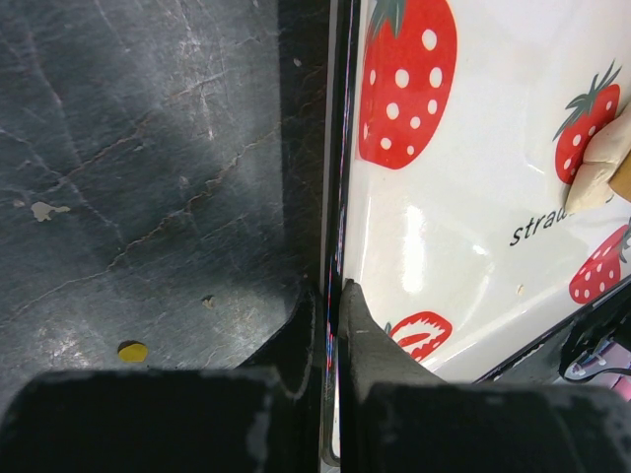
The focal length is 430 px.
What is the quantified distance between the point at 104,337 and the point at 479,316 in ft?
0.662

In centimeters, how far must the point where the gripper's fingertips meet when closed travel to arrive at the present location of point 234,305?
3.4

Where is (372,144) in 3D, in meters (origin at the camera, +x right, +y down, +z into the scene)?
(0.017, -0.028, 0.129)

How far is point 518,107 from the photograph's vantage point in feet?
0.524

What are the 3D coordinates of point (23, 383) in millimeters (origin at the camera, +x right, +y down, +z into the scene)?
(-74, 37, 111)

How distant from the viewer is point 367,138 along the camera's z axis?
0.416 feet

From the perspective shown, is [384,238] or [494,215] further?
[494,215]

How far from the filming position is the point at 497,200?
0.188 m

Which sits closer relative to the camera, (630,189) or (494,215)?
(494,215)

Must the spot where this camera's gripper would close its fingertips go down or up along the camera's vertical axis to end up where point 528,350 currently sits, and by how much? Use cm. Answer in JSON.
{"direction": "down", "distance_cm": 7.3}

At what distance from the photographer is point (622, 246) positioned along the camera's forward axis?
331 millimetres

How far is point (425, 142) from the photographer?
5.58 inches

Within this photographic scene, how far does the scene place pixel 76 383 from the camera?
3.4 cm

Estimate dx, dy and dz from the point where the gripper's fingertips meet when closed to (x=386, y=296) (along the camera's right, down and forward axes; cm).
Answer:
(2.4, 0.6, 2.9)

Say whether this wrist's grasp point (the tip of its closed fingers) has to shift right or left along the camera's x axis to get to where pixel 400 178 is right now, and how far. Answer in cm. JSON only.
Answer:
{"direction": "right", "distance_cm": 2.3}

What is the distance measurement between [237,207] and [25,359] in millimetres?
63

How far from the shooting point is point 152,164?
0.098 meters

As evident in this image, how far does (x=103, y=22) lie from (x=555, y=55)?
0.152 m

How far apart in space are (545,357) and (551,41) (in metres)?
0.312

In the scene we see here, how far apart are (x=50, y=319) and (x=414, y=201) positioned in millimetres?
117

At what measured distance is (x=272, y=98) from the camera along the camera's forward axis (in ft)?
0.345

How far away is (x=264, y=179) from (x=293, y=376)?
0.060m

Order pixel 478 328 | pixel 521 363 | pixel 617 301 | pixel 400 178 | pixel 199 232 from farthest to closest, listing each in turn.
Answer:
1. pixel 617 301
2. pixel 521 363
3. pixel 478 328
4. pixel 400 178
5. pixel 199 232

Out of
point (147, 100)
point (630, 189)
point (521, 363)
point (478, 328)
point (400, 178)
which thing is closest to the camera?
point (147, 100)

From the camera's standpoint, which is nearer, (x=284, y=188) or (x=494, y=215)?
(x=284, y=188)

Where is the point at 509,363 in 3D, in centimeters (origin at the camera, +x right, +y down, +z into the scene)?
(15.2, 9.9, 32.4)

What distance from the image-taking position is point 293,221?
131mm
